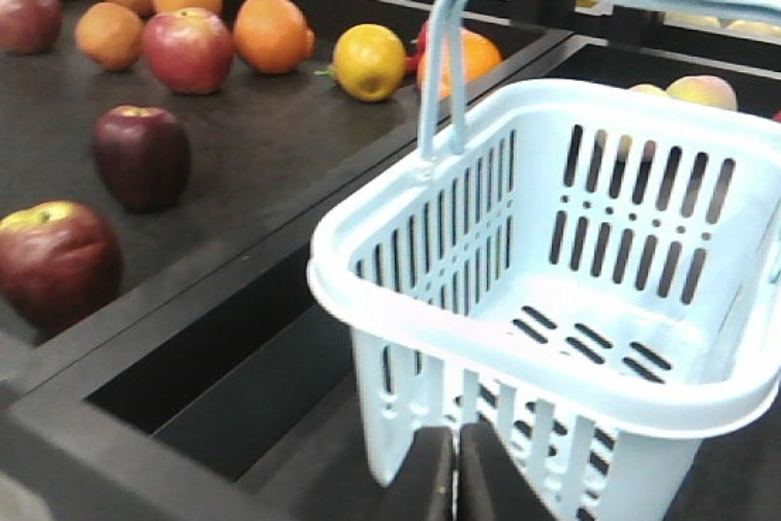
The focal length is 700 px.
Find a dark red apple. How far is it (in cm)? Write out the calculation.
Position in the image: (139, 143)
Endpoints: (141, 108), (141, 210)
Span in pixels = 210 - 108 = 102 px
Physical span ≈ 8.4 cm
Depth = focal length · physical span / span in pixels = 700 · 8.4 / 102 = 57.6 cm
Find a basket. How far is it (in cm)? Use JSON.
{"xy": [570, 275], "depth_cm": 53.2}
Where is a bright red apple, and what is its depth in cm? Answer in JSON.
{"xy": [187, 41], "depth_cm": 78.4}
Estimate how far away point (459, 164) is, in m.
0.401
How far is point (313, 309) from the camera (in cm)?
44.0
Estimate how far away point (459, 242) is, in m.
0.434
